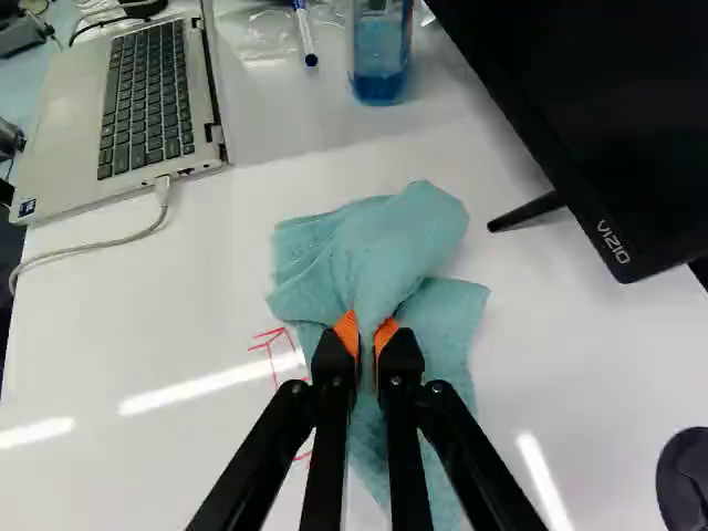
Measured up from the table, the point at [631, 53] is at 13.0 centimeters.
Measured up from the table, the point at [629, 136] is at 10.0 centimeters.
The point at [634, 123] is 10.8 centimeters above the table.
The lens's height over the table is 21.4 centimeters.
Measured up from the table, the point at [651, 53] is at 13.5 centimeters.
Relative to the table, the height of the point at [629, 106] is 11.1 centimeters.
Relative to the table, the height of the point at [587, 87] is 10.2 centimeters.
